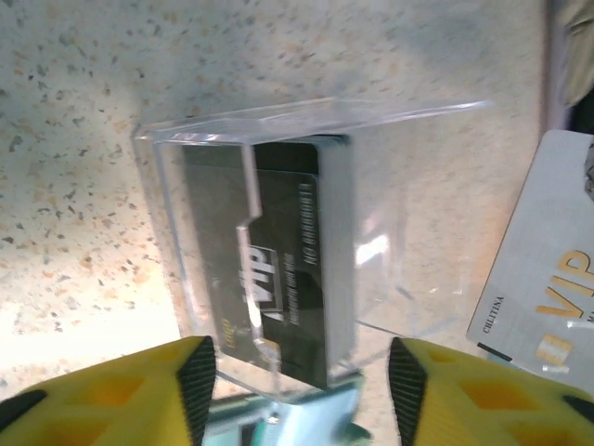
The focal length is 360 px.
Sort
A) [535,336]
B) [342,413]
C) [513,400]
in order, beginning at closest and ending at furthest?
1. [513,400]
2. [535,336]
3. [342,413]

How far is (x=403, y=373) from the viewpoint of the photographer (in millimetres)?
81

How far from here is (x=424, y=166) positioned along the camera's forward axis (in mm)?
237

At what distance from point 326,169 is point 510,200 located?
30.7 cm

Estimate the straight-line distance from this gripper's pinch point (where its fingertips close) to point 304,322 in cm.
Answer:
3.5

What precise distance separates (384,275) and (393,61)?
131 millimetres

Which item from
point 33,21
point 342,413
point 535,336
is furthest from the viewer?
point 342,413

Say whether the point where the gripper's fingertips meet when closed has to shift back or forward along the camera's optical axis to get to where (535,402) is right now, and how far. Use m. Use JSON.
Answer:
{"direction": "back", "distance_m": 0.033}

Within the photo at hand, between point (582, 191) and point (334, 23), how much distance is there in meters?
0.120

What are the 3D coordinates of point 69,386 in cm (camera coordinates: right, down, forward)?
(-4.1, 2.9, 6.4)

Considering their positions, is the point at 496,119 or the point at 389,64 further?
the point at 496,119

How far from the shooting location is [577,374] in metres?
0.126

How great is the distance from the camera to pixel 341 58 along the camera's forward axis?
6.72 inches

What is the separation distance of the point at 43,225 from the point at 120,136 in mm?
38

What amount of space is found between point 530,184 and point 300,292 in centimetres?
8.5

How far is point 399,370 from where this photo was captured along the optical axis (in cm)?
8.3

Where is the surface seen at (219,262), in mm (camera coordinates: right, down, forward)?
(-30, 15, 139)

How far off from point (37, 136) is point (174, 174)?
0.143 feet

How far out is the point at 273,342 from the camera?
0.139m

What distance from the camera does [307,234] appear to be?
11.4 cm

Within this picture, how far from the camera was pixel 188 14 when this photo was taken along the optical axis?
12.4 cm

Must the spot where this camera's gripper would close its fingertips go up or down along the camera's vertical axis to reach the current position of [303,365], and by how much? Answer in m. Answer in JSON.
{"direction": "down", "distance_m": 0.020}

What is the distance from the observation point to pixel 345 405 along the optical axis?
9.40 inches

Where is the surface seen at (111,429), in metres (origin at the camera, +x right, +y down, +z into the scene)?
(-0.028, 0.031, 0.053)

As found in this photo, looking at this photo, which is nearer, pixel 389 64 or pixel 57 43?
pixel 57 43

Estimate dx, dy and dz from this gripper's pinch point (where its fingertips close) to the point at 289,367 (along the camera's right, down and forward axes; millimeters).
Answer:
(-4, 22, 47)

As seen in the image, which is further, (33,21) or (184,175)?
(184,175)
